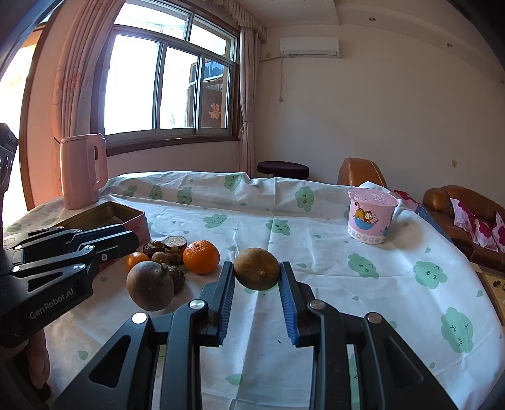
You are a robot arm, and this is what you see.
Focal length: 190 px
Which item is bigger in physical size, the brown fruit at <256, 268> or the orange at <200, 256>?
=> the orange
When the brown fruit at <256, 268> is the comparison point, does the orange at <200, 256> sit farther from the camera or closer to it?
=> farther
